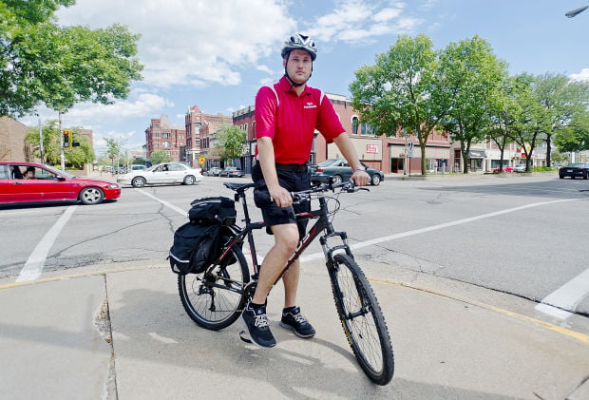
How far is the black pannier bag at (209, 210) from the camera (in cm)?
271.3
